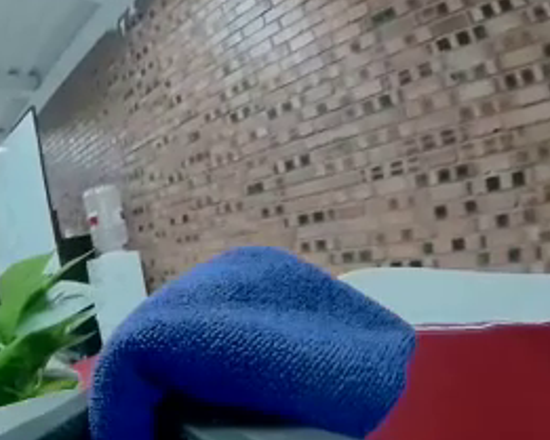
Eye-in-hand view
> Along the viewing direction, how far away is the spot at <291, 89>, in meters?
I'd estimate 1.75 m.
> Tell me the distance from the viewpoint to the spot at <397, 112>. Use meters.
Somewhere near 1.54 m.
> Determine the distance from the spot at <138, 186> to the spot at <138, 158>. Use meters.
approx 0.23 m
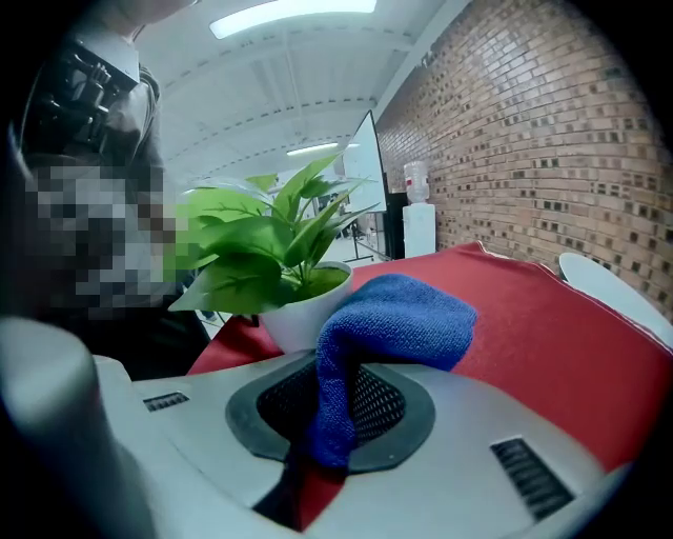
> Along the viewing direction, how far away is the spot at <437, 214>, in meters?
I'd estimate 1.92 m.
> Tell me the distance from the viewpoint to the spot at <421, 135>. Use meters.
Somewhere near 1.71 m.
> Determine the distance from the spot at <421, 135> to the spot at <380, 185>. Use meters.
approx 1.30 m
